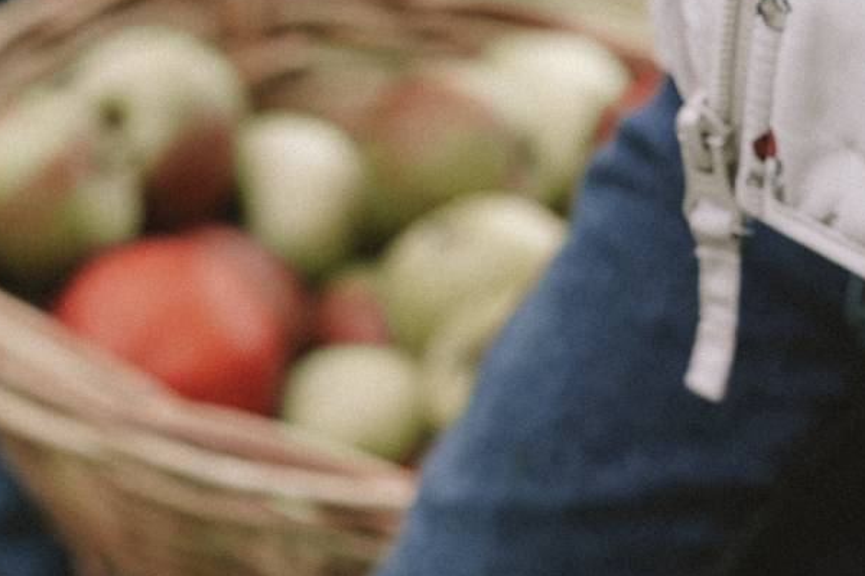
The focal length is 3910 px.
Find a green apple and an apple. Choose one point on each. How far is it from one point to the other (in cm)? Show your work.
Green apple: at (44, 188), depth ≈ 148.2 cm
Apple: at (191, 315), depth ≈ 145.0 cm
Difference in the image plane ≈ 7.6 cm
Depth difference = 148.2 - 145.0 = 3.2 cm
Straight-line distance = √(difference in the image plane² + depth difference²) = √(7.6² + 3.2²) = 8.2 cm
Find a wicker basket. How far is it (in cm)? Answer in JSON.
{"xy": [94, 417], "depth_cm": 131.6}
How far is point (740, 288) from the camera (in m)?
1.11
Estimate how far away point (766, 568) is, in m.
1.15
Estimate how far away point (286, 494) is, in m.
1.27
